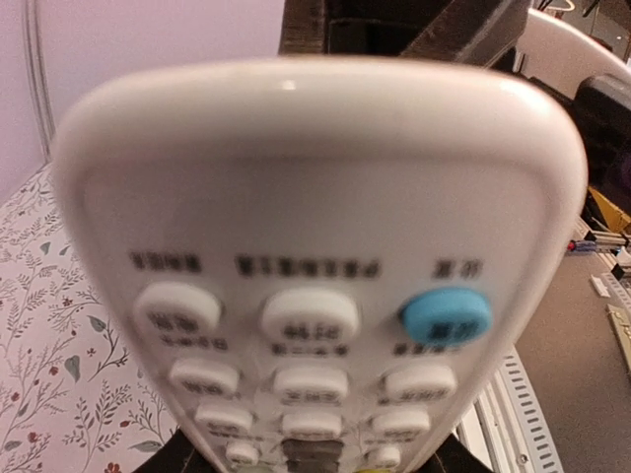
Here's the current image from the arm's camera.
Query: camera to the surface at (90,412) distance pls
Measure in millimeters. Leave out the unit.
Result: 236
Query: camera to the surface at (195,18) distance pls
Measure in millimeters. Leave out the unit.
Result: 505
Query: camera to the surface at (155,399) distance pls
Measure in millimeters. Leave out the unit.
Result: 264
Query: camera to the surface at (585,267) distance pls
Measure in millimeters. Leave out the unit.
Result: 501
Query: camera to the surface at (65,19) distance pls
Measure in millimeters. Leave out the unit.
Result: 461
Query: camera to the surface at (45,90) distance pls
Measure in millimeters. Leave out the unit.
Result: 537
